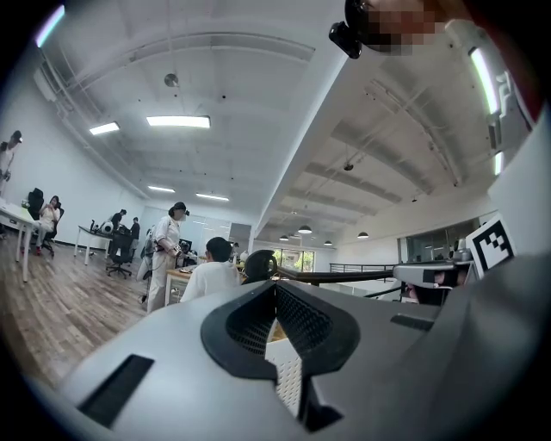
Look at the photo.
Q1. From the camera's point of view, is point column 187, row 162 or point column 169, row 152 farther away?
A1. Point column 187, row 162

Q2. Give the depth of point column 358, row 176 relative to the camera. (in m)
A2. 3.69 metres

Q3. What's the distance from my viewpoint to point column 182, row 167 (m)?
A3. 3.94 metres

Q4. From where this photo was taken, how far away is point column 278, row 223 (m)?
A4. 6.97 metres

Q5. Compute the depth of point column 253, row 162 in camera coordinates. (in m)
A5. 3.64 metres

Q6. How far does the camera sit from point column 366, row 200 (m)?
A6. 4.96 metres

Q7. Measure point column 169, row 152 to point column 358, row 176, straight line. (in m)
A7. 6.07 metres

